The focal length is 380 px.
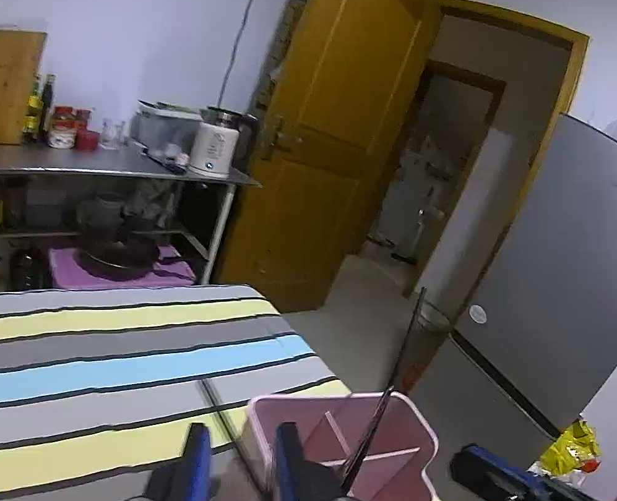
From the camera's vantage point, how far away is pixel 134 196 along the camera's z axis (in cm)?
141.4

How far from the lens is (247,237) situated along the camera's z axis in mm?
1620

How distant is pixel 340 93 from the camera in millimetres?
1575

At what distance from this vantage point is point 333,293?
2600mm

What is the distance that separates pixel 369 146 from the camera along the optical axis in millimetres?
1862

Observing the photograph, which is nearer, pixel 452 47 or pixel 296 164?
pixel 296 164

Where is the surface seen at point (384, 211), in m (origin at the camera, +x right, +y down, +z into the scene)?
(0.762, -0.409, 3.761)

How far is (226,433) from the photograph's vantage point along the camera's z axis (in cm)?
35.4

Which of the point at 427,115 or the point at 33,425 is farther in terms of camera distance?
the point at 427,115

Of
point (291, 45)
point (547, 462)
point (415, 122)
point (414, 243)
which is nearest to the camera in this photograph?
point (547, 462)

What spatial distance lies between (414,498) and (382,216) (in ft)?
11.890

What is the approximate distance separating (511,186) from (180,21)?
236.8 centimetres

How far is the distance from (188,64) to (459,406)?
165.0 cm

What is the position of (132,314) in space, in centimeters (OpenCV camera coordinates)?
(-24.0, 8.2, 47.6)

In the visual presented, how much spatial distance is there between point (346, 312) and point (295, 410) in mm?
2187

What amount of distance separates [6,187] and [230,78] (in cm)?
105.0

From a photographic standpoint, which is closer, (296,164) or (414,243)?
(296,164)

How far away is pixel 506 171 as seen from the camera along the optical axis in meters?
2.567

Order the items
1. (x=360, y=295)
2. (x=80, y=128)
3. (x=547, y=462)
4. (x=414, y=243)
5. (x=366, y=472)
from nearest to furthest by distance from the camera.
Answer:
(x=366, y=472), (x=547, y=462), (x=80, y=128), (x=360, y=295), (x=414, y=243)

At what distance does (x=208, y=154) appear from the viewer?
1.230 m

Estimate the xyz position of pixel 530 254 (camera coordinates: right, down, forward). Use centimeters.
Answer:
(64.0, -2.4, 96.4)

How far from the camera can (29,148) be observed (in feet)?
3.344

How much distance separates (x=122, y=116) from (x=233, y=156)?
531 mm
